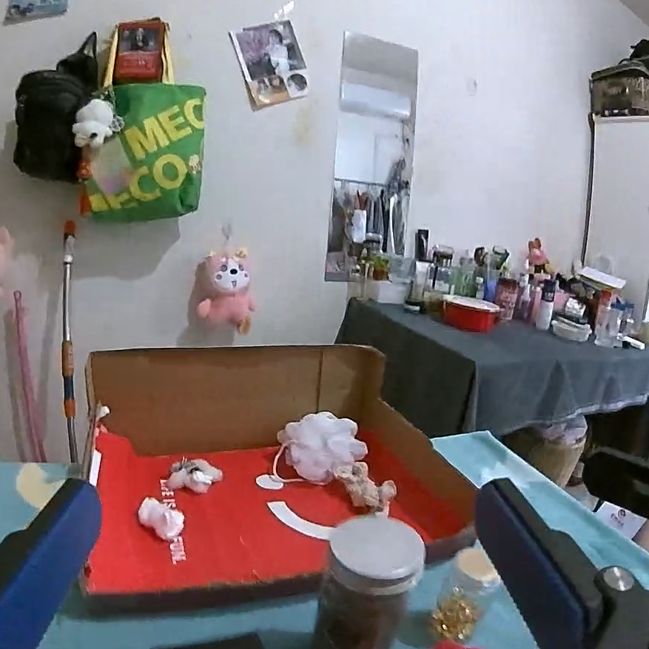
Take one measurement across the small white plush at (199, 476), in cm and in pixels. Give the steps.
True size ≈ 5.7 cm
Endpoints: (170, 472), (220, 479)
Size in pixels = √((220 - 170)² + (479 - 472)²) = 50 px
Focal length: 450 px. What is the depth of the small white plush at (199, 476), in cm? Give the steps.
Distance = focal length × true size / size in pixels = 450 × 5.7 / 50 = 51.3 cm
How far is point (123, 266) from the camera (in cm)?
130.0
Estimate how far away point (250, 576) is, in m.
0.36
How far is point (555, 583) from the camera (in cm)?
6.6
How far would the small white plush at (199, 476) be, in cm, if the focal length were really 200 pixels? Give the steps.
Distance = focal length × true size / size in pixels = 200 × 5.7 / 50 = 22.8 cm
